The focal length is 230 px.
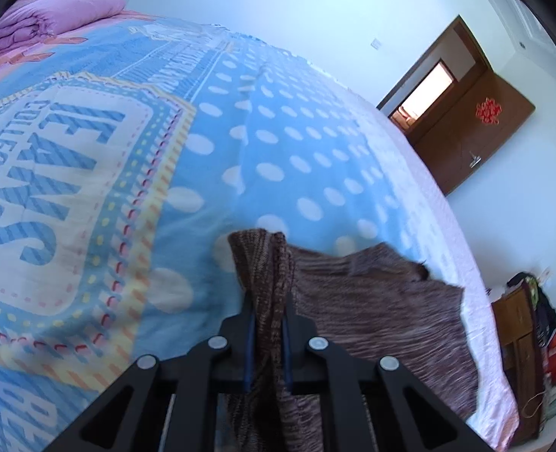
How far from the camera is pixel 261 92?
1.183ft

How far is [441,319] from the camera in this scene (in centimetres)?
23.6

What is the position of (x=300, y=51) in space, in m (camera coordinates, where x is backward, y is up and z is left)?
(-1.524, 1.451, -0.204)

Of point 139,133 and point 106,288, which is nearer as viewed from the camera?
point 106,288

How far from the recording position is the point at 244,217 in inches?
7.39

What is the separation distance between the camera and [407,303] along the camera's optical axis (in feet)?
0.69

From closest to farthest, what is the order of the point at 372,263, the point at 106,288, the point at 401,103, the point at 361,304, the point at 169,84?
the point at 106,288 < the point at 361,304 < the point at 372,263 < the point at 169,84 < the point at 401,103

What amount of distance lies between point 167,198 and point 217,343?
12.1 centimetres

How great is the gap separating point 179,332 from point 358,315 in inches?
5.56

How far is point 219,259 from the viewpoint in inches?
6.07

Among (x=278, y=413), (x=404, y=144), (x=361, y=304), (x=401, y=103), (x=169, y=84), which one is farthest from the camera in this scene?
(x=401, y=103)

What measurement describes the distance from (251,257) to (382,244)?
0.569ft

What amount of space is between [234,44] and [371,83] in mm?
1781

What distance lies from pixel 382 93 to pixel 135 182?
2.40m

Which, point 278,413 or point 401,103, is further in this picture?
point 401,103

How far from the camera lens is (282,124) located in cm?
32.6

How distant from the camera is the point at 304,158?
0.984ft

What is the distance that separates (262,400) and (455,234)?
764 mm

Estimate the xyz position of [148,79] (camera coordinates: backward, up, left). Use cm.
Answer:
(-22.9, 20.1, 17.0)

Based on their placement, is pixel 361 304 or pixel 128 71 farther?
pixel 128 71

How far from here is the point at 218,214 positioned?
0.572ft

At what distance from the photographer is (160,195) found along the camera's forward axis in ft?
0.51

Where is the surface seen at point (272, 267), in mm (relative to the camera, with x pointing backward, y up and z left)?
(-112, -20, 3)
